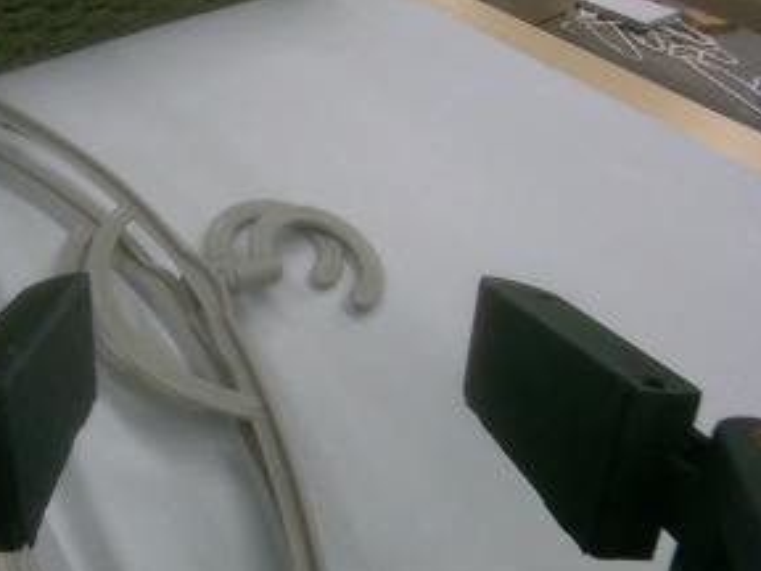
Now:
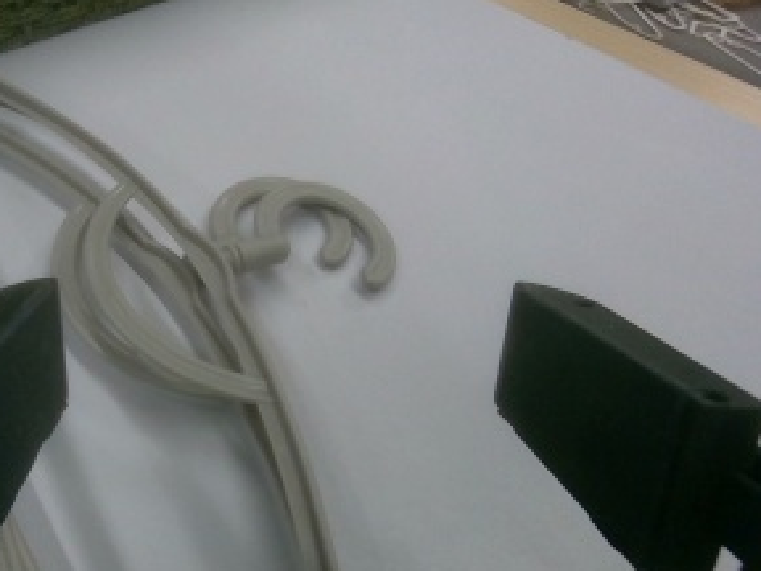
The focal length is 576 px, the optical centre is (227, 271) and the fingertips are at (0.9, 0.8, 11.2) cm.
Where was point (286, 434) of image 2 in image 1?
[279, 449]
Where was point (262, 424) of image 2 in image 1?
[257, 439]
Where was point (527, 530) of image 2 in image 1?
[504, 539]
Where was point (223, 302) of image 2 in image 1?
[219, 322]
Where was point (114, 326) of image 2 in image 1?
[115, 344]
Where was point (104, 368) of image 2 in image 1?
[105, 385]
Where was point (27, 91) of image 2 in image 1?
[30, 113]
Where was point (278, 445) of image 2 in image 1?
[271, 459]
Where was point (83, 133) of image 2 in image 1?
[83, 155]
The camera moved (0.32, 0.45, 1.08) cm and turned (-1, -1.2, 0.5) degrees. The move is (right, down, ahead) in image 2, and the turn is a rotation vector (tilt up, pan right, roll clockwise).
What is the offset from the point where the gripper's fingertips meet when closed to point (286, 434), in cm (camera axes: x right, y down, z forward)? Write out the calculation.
In image 1: (279, 449)
Lens distortion: small
Corrected for the turn = (279, 449) rotated by (1, 1.2, -0.5) degrees = (292, 438)
Shift in x = 292 − 286 = 6 px, too small to triangulate
Depth by eye ≈ 18.9 cm
Right of the camera = (x − centre x) × depth / focal length = (286 − 227) × 18.9 / 576 = 1.9 cm
Down from the camera = (y − centre y) × depth / focal length = (434 − 271) × 18.9 / 576 = 5.3 cm
From the fingertips = (right, down, depth) − fingertips = (1.9, 5.3, 18.9) − (0.9, 0.8, 11.2) = (1.0, 4.5, 7.7) cm
Would closing now pinch that exact spot? no
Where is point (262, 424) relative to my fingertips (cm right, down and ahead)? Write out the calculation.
In image 1: (257, 439)
Lens distortion: small
Corrected for the turn = (257, 439) rotated by (1, 1.2, -0.5) degrees = (270, 428)
Shift in x = 270 − 262 = 8 px, too small to triangulate
Depth by eye ≈ 19.3 cm
Right of the camera = (x − centre x) × depth / focal length = (262 − 227) × 19.3 / 576 = 1.2 cm
Down from the camera = (y − centre y) × depth / focal length = (424 − 271) × 19.3 / 576 = 5.1 cm
From the fingertips = (right, down, depth) − fingertips = (1.2, 5.1, 19.3) − (0.9, 0.8, 11.2) = (0.3, 4.3, 8.1) cm
Would closing now pinch that exact spot? no
